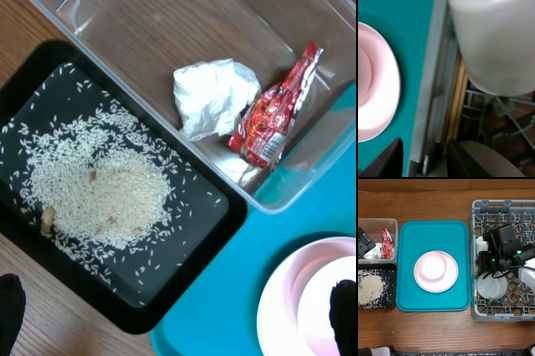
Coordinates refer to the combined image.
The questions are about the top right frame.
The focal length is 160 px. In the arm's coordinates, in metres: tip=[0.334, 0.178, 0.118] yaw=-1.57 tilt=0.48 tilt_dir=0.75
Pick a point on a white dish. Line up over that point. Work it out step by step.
White dish: at (504, 44)
Going straight down, the gripper lands at: (448, 116)
Gap right in the picture ~ 0.043 m
Gap up in the picture ~ 0.062 m
Picture right, in the arm's axes = (cos(yaw), sin(yaw)) = (cos(-1.57), sin(-1.57)) = (0.001, -1.000)
Picture up, in the arm's axes = (-sin(yaw), cos(yaw)) = (1.000, 0.001)
Move = gap right * picture right + gap up * picture up = 0.043 * (0.001, -1.000) + 0.062 * (1.000, 0.001) = (0.062, -0.043) m
Goal = tip + move = (0.334, 0.178) + (0.062, -0.043) = (0.396, 0.135) m
Length of the move = sqrt(0.062**2 + (-0.043)**2) = 0.075 m
Already lined up (within 0.02 m)? 0.075 >= 0.02, so no
